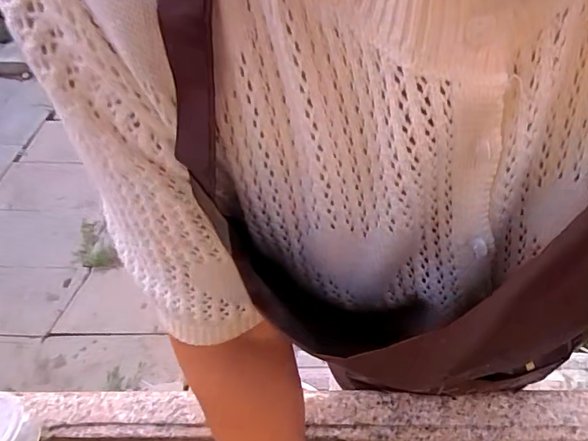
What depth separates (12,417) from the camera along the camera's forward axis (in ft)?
1.597

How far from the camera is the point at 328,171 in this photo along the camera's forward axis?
19.8cm

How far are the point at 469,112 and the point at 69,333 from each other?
1731 millimetres

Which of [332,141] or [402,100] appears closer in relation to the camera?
[402,100]

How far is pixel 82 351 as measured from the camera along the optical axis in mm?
1569

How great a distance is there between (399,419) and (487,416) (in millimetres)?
91

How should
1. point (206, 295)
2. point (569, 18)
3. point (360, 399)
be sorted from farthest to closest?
point (360, 399) > point (206, 295) > point (569, 18)

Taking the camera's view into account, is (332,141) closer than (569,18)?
No

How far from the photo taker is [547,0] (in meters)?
0.144

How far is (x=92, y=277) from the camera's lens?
1.785m

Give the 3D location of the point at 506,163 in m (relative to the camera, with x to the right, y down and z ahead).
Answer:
(0.088, -0.024, 0.180)

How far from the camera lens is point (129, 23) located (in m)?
0.188

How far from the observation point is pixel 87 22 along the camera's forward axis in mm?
196

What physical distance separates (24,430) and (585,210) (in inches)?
22.39

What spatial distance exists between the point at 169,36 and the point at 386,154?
0.301ft

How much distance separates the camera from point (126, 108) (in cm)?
21.2

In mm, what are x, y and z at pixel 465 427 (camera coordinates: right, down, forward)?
(175, 210, 412)

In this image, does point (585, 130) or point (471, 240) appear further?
point (471, 240)

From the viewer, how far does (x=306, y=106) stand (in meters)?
0.184

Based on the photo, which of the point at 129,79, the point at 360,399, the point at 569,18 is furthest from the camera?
the point at 360,399

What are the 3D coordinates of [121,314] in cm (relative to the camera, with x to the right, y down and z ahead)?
(-58.0, 33.7, 163.8)
